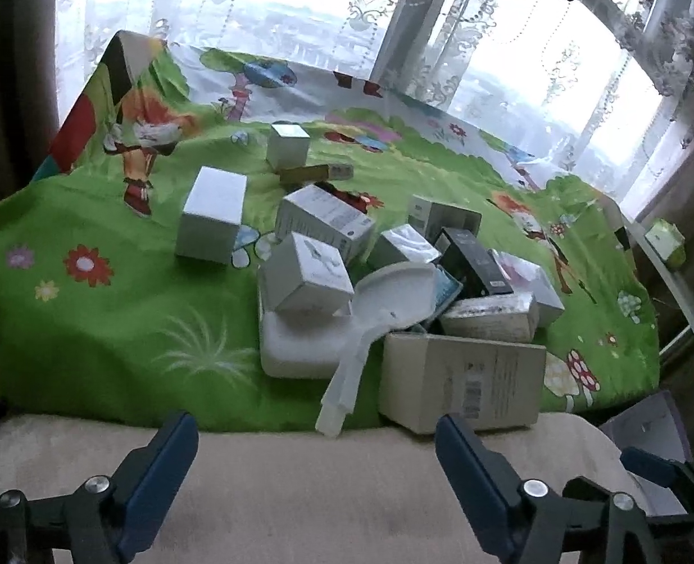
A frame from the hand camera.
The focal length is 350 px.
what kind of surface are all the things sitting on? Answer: they're on a bright green cloth with cartoon figures and flowers printed on it.
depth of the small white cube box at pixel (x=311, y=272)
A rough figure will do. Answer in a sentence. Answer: Along the camera's viewing axis, the small white cube box at pixel (x=311, y=272) is 0.19 m out.
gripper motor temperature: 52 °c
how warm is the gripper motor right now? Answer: 52 °c
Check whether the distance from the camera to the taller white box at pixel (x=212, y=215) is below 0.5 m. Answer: Yes.
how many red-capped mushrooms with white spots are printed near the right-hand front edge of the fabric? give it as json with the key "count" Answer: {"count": 2}
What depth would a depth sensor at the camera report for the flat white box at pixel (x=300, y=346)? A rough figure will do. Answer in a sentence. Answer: The z-distance from the camera to the flat white box at pixel (x=300, y=346) is 0.19 m.
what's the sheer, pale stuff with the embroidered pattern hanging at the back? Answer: lace curtains
